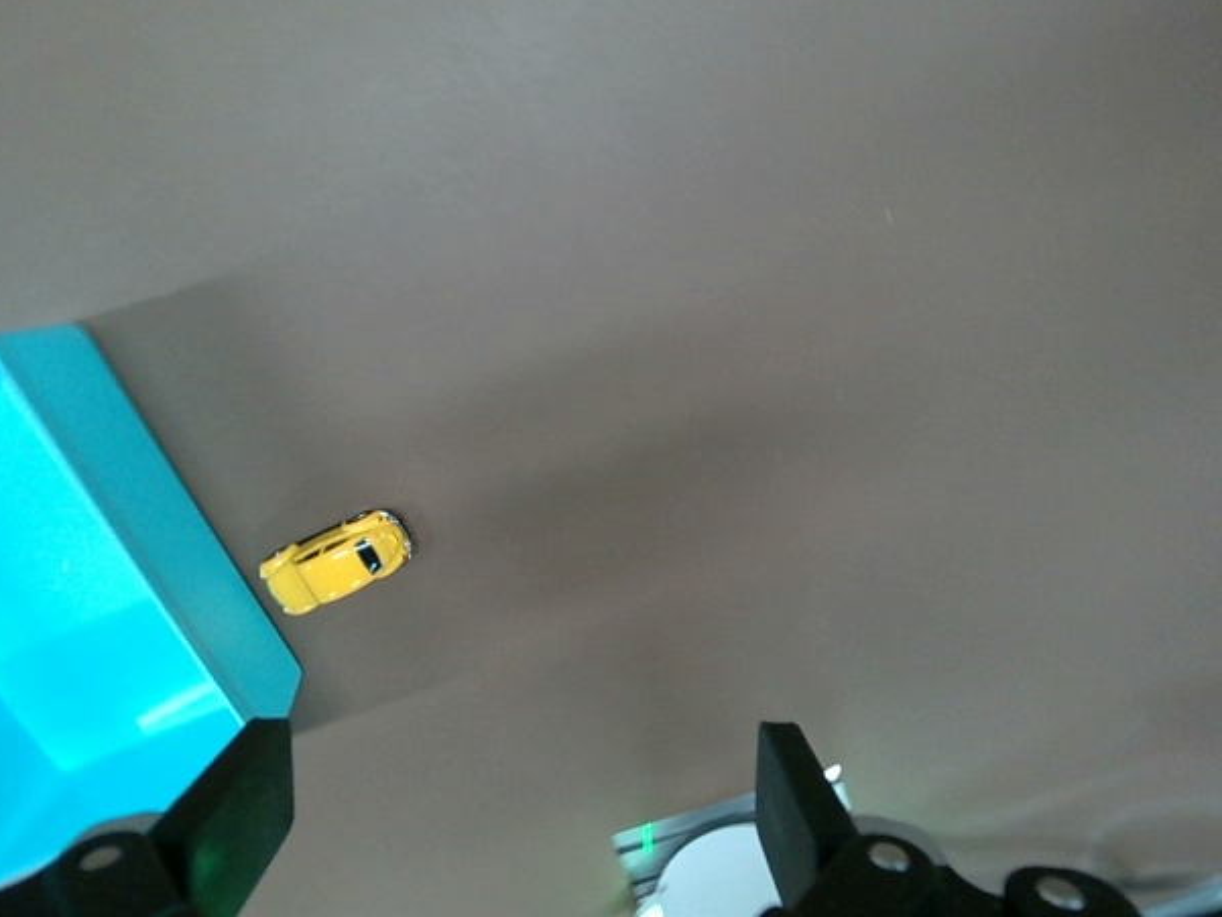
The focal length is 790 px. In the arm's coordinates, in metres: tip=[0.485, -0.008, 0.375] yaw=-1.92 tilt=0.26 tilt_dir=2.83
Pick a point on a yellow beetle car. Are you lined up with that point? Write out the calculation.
Yellow beetle car: pixel (320, 570)
Going straight down, the gripper lands at: (552, 355)
Error right in the picture ≈ -0.146 m
Error up in the picture ≈ -0.122 m
Picture right, in the arm's axes = (cos(yaw), sin(yaw)) = (cos(-1.92), sin(-1.92)) = (-0.342, -0.940)
Picture up, in the arm's axes = (-sin(yaw), cos(yaw)) = (0.940, -0.342)
Move = error right * picture right + error up * picture up = -0.146 * (-0.342, -0.940) + (-0.122) * (0.940, -0.342) = (-0.065, 0.179) m
Goal = tip + move = (0.485, -0.008) + (-0.065, 0.179) = (0.420, 0.171) m
Length of the move = sqrt((-0.065)^2 + 0.179^2) = 0.190 m
Lined up (within 0.02 m)? 0.190 >= 0.02, so no
